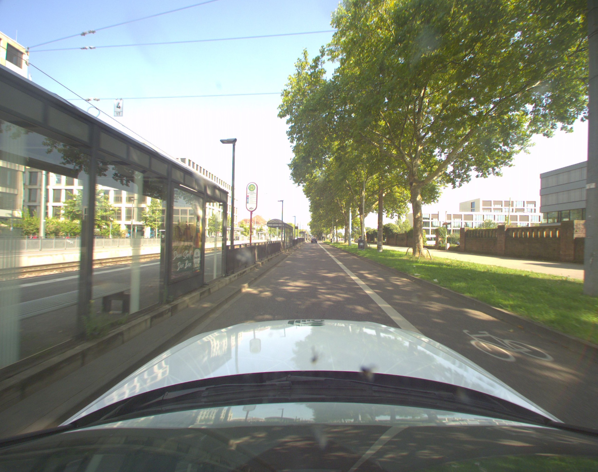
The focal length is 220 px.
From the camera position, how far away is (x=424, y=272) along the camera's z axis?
8.49m

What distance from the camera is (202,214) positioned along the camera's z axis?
5335 millimetres

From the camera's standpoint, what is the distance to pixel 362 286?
711cm

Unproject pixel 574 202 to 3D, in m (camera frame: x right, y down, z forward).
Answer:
(51.74, -6.03, 42.72)

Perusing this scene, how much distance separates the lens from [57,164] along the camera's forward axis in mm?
3788

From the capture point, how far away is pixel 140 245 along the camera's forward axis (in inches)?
908

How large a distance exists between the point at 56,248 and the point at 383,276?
21238 mm

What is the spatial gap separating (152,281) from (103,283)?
104 cm

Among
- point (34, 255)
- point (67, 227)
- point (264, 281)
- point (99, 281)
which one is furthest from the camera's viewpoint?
point (67, 227)

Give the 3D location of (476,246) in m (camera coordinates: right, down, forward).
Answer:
(16.52, 1.17, 21.36)

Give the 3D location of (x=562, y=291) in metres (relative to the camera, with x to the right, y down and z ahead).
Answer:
(7.03, 1.52, 6.07)

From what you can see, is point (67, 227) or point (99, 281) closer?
point (99, 281)

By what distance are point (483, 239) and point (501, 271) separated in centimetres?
1400

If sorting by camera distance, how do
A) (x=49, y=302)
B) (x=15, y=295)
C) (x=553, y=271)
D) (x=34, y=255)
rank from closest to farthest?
(x=49, y=302)
(x=15, y=295)
(x=553, y=271)
(x=34, y=255)

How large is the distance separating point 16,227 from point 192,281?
3830cm

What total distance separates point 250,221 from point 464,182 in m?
19.5

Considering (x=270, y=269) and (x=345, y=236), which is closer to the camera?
(x=270, y=269)

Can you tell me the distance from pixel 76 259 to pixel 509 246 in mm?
29664

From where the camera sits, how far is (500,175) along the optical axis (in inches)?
693

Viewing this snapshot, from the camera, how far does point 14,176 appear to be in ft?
115

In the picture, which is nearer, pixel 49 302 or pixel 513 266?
pixel 49 302

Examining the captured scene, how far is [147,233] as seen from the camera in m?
48.5

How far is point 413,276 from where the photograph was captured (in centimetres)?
790
